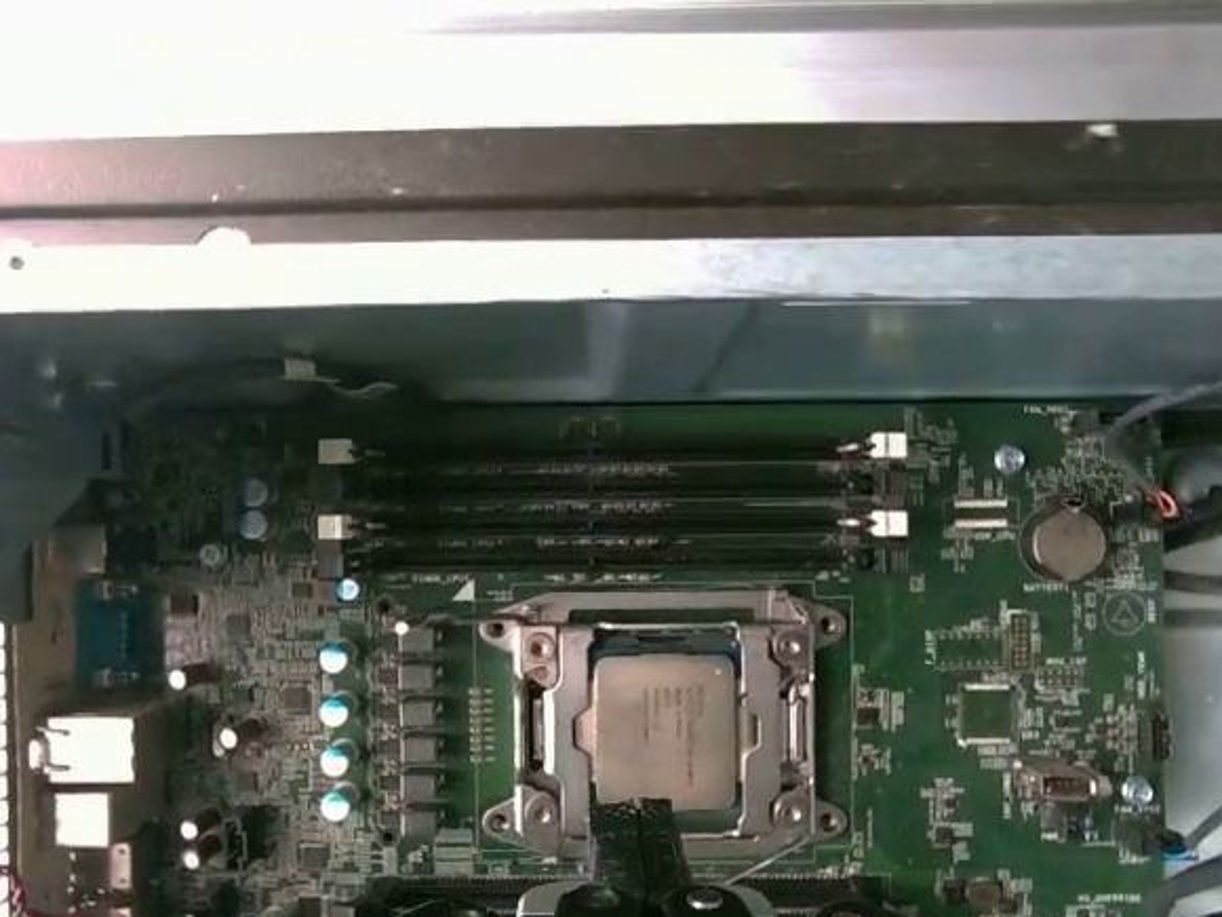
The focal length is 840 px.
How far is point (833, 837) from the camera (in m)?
0.237
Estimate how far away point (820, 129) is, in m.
0.087
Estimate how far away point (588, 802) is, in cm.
23.2
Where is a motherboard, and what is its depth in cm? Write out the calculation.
Position in the image: (422, 631)
Endpoints: (95, 702), (1161, 707)
Span in pixels = sqrt((1161 - 95)^2 + (707 - 702)^2) = 1066 px
True span: about 29.5 cm
Distance = focal length * true span / span in pixels = 840 * 29.5 / 1066 = 23.2 cm
